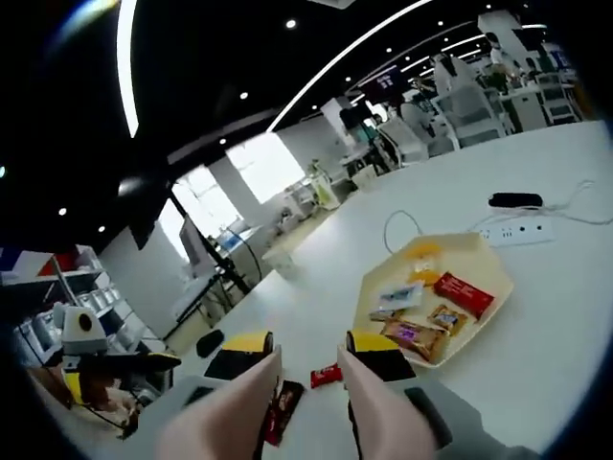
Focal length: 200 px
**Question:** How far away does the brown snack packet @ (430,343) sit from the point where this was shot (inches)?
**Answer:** 6.9

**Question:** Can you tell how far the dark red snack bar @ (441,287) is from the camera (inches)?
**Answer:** 9.1

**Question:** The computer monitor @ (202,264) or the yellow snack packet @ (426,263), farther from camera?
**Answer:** computer monitor

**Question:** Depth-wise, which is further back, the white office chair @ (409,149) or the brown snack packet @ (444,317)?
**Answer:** white office chair

